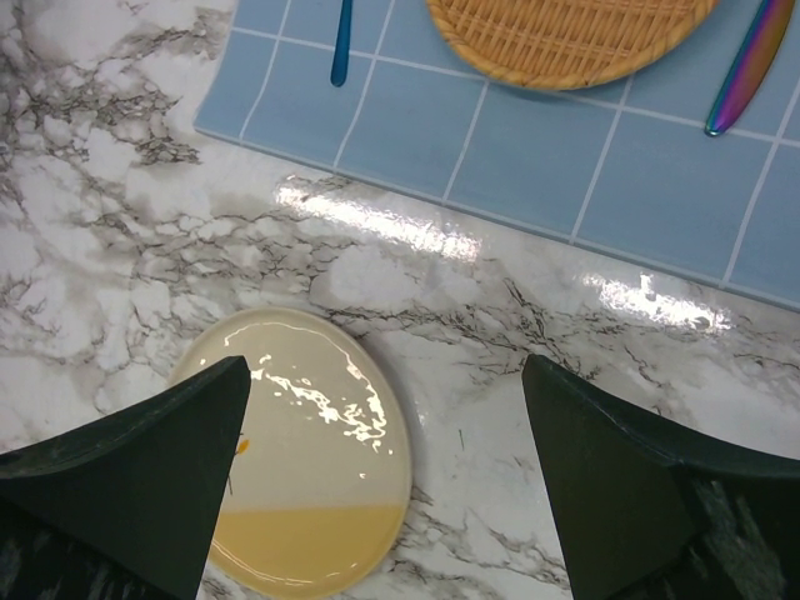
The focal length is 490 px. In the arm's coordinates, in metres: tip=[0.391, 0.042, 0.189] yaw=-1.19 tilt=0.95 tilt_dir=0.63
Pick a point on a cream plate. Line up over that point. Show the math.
Cream plate: pixel (315, 503)
Spot straight below the gripper: (482, 343)
Error right in the picture ≈ -0.119 m
Error up in the picture ≈ -0.113 m
Picture right, in the arm's axes = (cos(yaw), sin(yaw)) = (cos(-1.19), sin(-1.19)) = (0.372, -0.928)
Picture up, in the arm's axes = (-sin(yaw), cos(yaw)) = (0.928, 0.372)
Move = error right × picture right + error up × picture up = -0.119 × (0.372, -0.928) + (-0.113) × (0.928, 0.372) = (-0.149, 0.068) m
Goal = tip + move = (0.391, 0.042) + (-0.149, 0.068) = (0.242, 0.110) m
Distance to move = √((-0.149)² + 0.068²) = 0.164 m
Lined up to begin with (within 0.02 m)? 0.164 ≥ 0.02, so no
